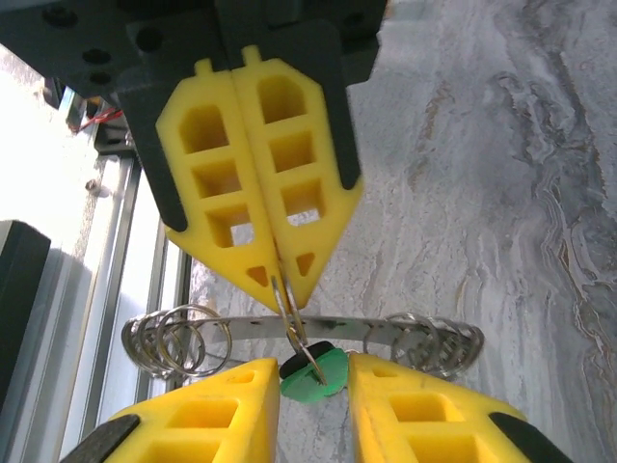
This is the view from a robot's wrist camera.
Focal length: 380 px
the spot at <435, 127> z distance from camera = 31.5 centimeters.
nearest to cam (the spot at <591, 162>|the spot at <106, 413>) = The spot at <106, 413>.
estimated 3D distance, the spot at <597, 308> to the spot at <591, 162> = 12.2 centimeters.
